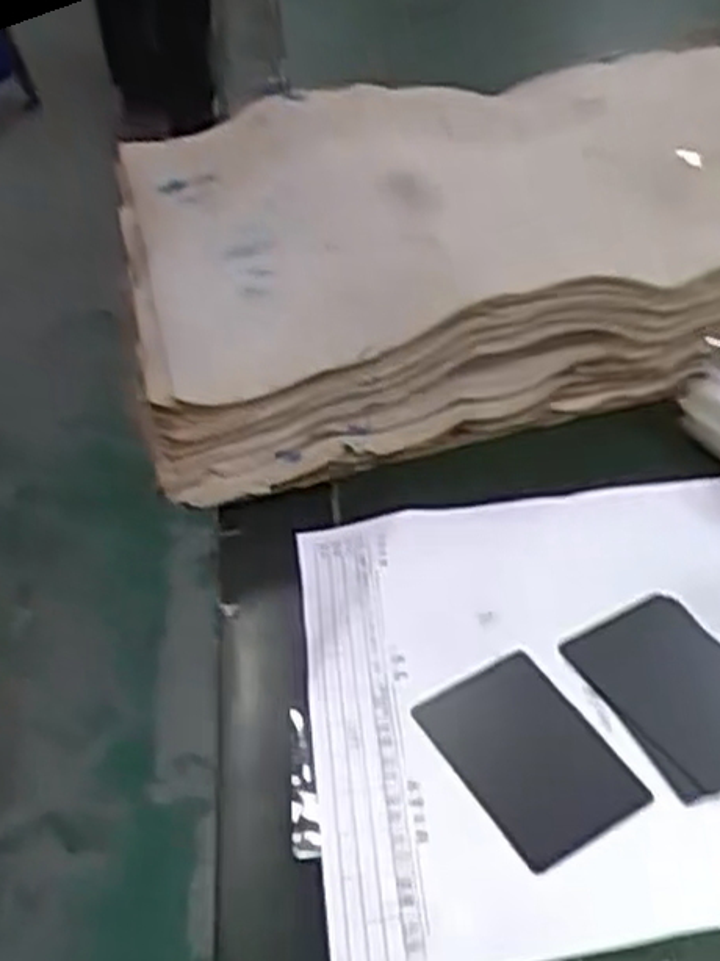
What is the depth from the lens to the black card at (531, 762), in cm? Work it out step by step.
Opposite edges: (469, 676), (595, 838)
Real span across the line of sight ≈ 7.7 cm
Span in pixels = √((595 − 469)² + (838 − 676)²) = 205 px
Focal length ≈ 1140 px
Distance = focal length × real span ÷ span in pixels = 1140 × 7.7 ÷ 205 = 42.8 cm
